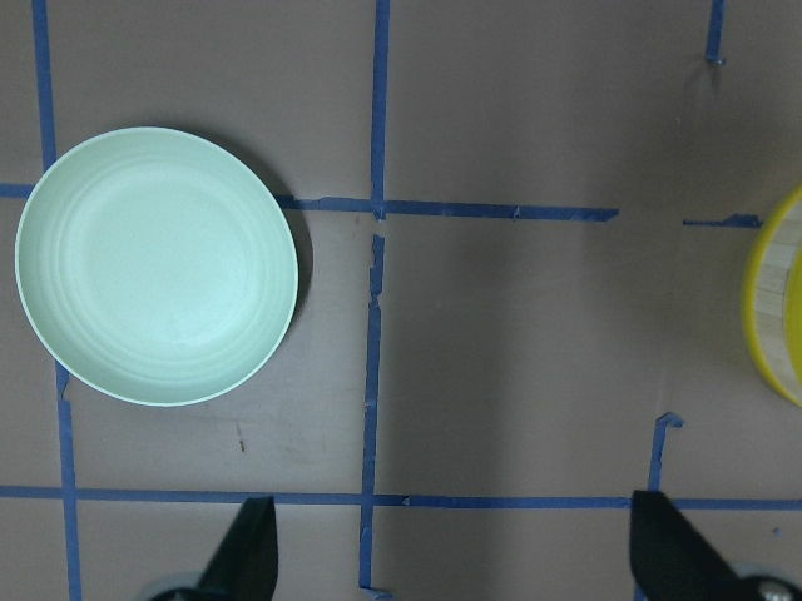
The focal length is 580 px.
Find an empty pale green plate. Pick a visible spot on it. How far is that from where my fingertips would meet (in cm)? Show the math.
Where the fingertips would meet: pixel (449, 511), depth ≈ 16.0 cm
Empty pale green plate: pixel (157, 266), depth ≈ 44.1 cm
Ahead = object depth − fingertip depth = 44.1 − 16.0 = 28.1 cm
Right of the fingertips ≈ -20.0 cm
Down from the fingertips ≈ -8.5 cm
Straight-line distance = √(ahead² + right² + down²) = √(28.1² + (-20.0)² + (-8.5)²) = 35.5 cm
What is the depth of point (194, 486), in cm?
47.9
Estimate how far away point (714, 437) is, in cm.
48.9
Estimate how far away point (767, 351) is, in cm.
44.6
